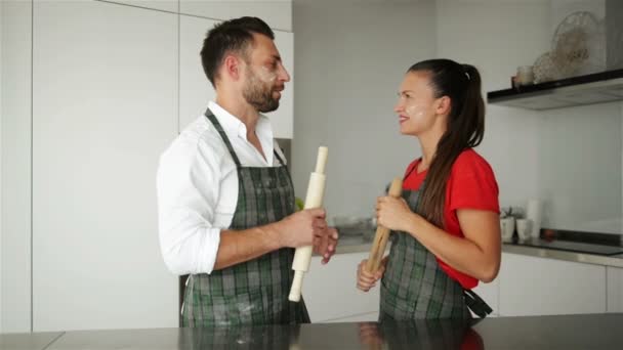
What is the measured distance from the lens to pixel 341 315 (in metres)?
2.82

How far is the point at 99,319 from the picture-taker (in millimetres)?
2287

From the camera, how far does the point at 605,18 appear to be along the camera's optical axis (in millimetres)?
2506

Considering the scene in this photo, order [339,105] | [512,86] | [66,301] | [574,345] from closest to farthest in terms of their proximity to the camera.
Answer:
1. [574,345]
2. [66,301]
3. [512,86]
4. [339,105]

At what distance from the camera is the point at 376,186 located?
3.65 meters

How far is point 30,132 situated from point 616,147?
3.03 m

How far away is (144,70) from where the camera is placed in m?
2.37

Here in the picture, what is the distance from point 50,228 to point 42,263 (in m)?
0.16

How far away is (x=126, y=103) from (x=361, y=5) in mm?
1970

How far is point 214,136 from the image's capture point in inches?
47.0

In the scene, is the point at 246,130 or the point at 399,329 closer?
the point at 399,329

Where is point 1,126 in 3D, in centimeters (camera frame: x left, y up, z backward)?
(134, 21, -206)

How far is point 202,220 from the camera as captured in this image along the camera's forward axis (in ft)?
3.42

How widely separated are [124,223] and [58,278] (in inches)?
14.6

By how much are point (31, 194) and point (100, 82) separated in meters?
0.60

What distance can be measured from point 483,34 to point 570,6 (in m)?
0.79

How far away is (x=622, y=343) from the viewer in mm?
836

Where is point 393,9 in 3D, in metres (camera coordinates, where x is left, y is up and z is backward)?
(-0.64, 1.28, -3.70)

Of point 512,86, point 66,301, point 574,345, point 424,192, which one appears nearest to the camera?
point 574,345

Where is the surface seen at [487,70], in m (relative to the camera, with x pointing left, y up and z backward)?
(-1.27, 0.76, -3.45)

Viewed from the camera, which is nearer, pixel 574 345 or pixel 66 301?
pixel 574 345

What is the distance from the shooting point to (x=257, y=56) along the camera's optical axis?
1281 mm

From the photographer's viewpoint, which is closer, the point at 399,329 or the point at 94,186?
the point at 399,329
